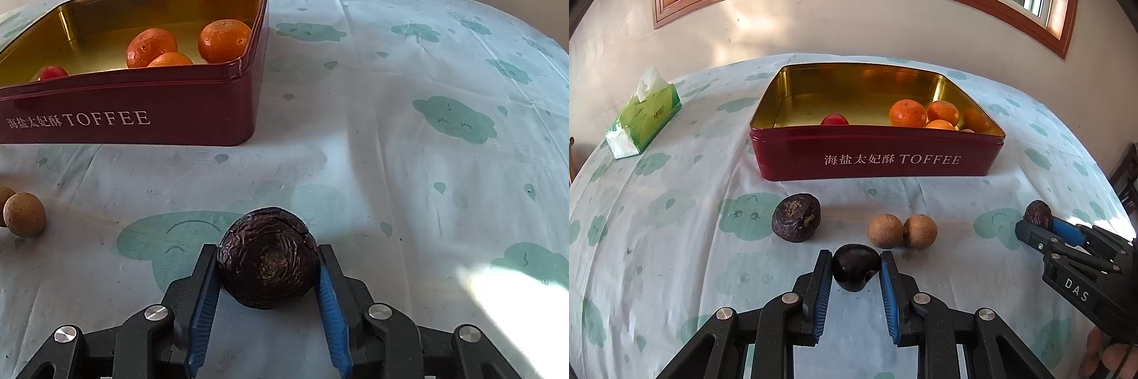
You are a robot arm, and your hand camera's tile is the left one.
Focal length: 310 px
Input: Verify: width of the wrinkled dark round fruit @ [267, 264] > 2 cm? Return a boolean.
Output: true
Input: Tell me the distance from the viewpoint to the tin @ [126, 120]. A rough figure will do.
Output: About 6 in from the camera.
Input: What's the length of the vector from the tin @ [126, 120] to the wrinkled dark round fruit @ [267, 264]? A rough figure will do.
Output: My estimate is 5 in.
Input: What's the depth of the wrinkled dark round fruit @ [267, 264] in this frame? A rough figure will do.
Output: 4 in, roughly.
